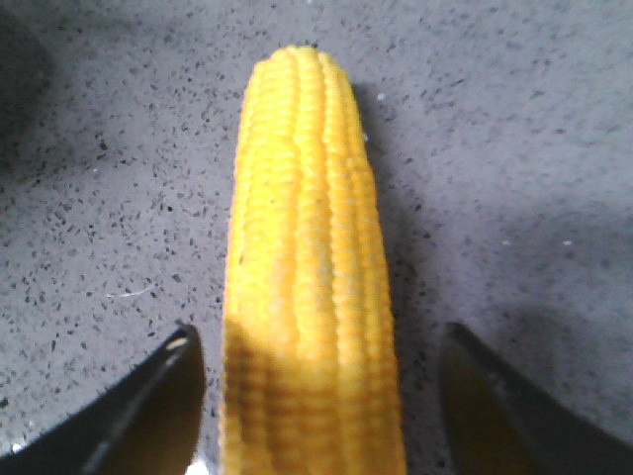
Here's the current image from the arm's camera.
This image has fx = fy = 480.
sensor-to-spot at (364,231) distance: 13.4 cm.
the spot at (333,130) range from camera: 14.3 cm.
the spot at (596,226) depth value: 16.9 cm.
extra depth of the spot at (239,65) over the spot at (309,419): 9.2 cm.
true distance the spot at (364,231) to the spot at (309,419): 5.1 cm.
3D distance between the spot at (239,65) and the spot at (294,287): 11.9 cm.
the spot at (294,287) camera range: 12.2 cm.
